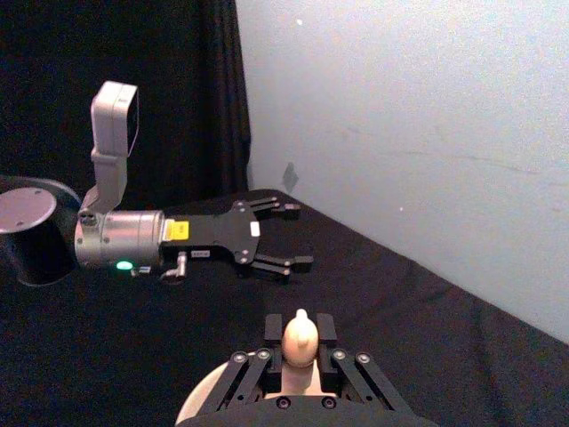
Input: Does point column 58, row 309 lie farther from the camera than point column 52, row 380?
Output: yes
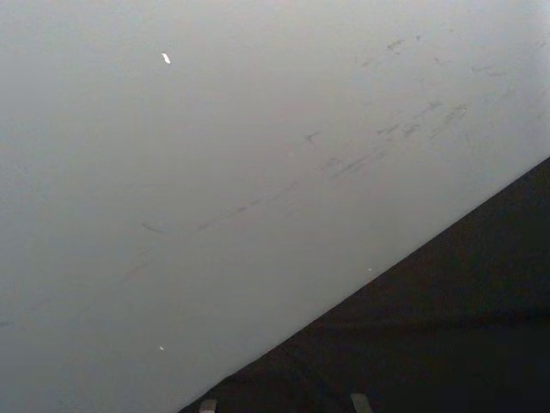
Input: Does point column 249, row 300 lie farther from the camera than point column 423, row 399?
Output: yes
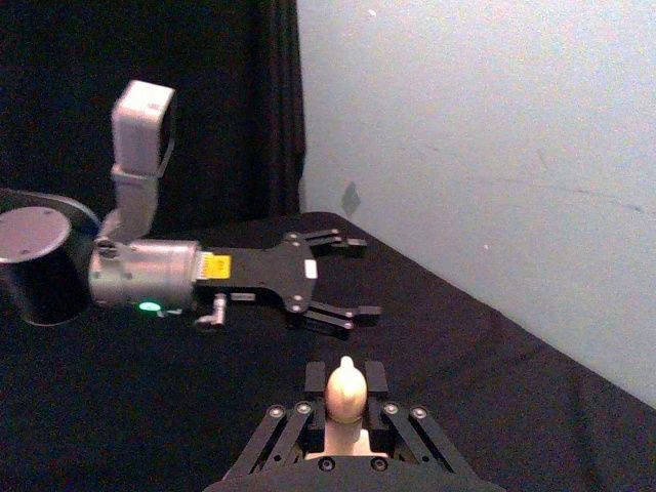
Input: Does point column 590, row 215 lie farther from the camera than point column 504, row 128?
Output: no
